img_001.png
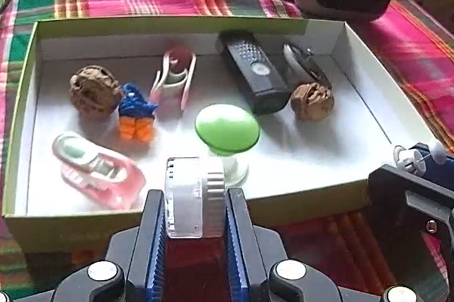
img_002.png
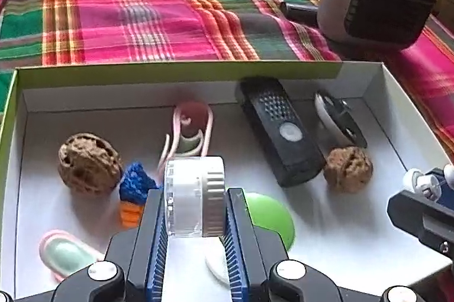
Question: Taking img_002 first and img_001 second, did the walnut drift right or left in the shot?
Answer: right

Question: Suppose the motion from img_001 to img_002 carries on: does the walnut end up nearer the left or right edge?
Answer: left

